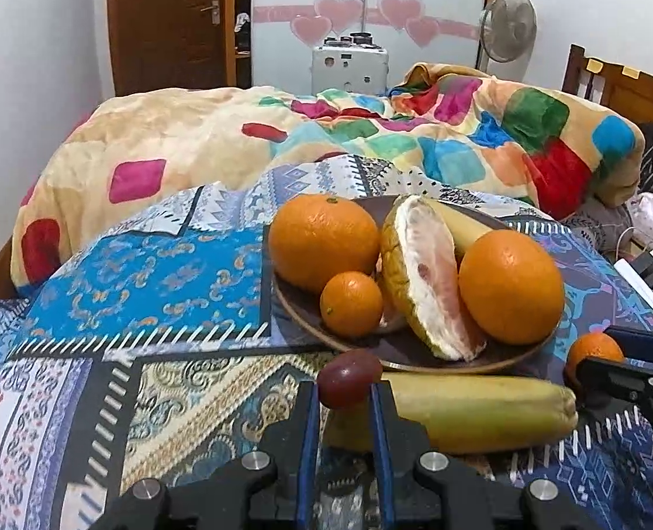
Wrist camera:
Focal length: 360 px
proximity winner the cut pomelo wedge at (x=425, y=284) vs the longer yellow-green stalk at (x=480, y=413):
The longer yellow-green stalk.
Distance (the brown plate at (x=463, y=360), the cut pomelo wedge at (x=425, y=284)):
4.3 cm.
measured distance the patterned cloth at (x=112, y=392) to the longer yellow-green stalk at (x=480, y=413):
19.1 cm.
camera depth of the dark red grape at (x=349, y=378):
11.7 cm.
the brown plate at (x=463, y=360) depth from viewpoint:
16.7 cm.
